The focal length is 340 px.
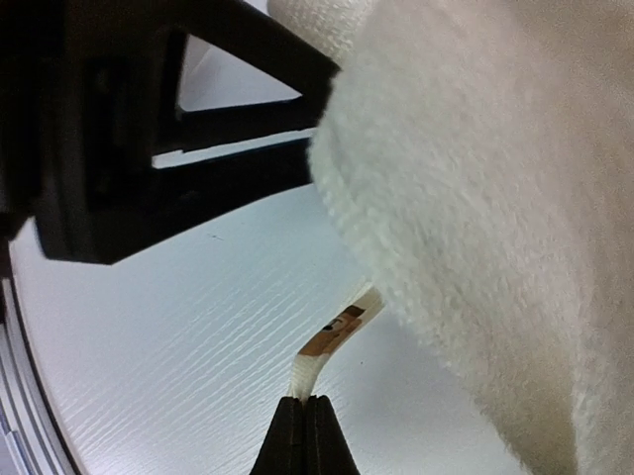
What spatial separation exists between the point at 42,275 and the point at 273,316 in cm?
22.5

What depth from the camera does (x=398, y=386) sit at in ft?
0.49

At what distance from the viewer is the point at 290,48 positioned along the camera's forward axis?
0.07 meters

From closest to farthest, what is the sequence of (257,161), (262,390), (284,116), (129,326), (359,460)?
1. (257,161)
2. (284,116)
3. (359,460)
4. (262,390)
5. (129,326)

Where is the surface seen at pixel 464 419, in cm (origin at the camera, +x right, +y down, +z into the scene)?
(7.4, 8.7, 13.6)

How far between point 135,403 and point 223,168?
0.18 metres

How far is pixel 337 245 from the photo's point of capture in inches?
6.82

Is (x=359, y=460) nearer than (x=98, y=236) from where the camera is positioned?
No

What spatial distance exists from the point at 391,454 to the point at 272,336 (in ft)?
0.28

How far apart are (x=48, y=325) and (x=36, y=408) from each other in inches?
2.93

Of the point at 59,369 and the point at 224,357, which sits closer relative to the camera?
the point at 224,357

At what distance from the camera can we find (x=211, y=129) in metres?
0.11

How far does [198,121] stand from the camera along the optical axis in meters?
0.11

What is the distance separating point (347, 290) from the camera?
0.546 feet

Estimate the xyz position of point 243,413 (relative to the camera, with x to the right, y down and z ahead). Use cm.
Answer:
(-3.6, 9.4, 16.4)

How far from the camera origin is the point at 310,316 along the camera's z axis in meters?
0.17

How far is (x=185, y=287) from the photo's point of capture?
191 mm

